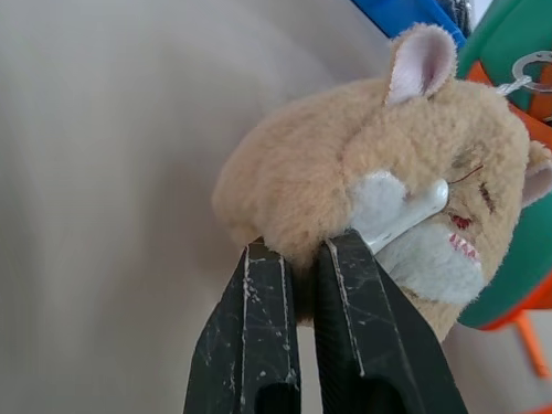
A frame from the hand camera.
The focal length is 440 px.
range the surface at [255, 22] to the surface at [10, 305] - 223 mm
Distance (the surface at [524, 135], the surface at [250, 304]) - 94 mm
range to the surface at [255, 22] - 267 mm
the surface at [524, 135] depth (from camera) - 119 mm
the surface at [250, 304] range from camera - 67 mm
the surface at [394, 176] camera range - 100 mm
